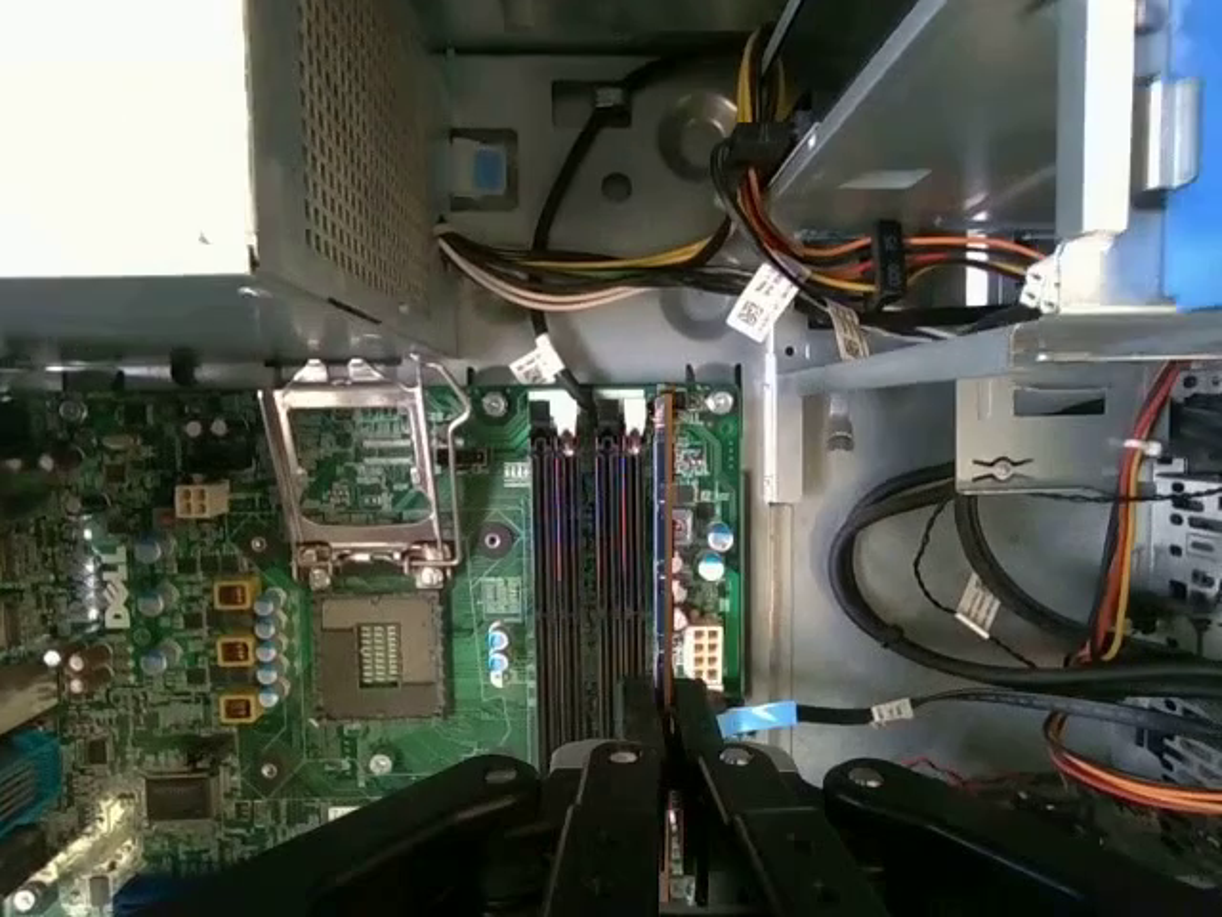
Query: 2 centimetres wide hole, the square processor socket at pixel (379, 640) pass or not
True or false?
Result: False
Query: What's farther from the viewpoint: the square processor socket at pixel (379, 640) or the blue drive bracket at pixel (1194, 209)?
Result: The square processor socket
